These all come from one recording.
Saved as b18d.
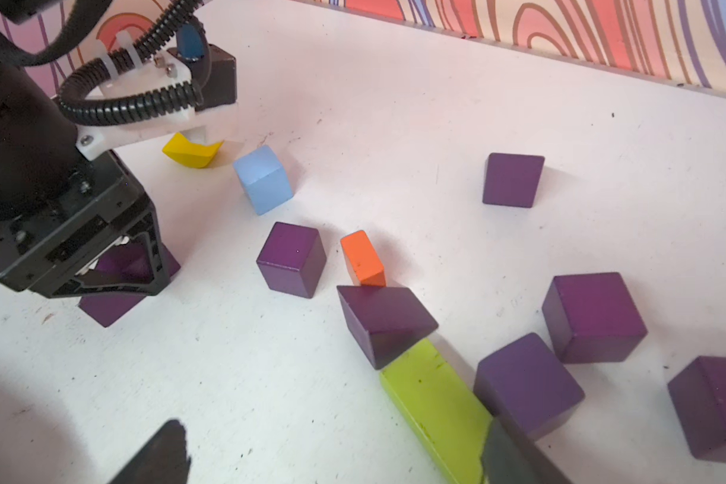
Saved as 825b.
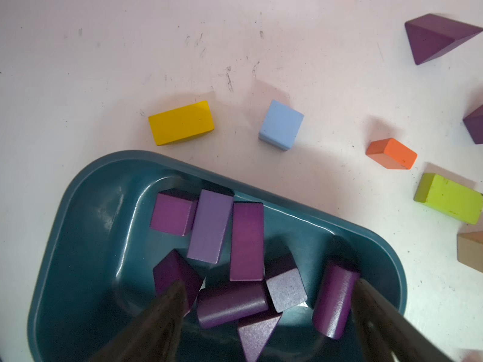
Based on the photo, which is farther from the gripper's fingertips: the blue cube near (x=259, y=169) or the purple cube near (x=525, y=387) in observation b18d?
the blue cube
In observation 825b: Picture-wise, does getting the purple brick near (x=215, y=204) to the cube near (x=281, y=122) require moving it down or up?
up
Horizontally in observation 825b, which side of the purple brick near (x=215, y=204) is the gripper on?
right
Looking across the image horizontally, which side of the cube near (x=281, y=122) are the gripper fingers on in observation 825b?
left
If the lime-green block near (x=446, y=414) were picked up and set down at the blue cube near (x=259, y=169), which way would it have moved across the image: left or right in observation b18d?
left
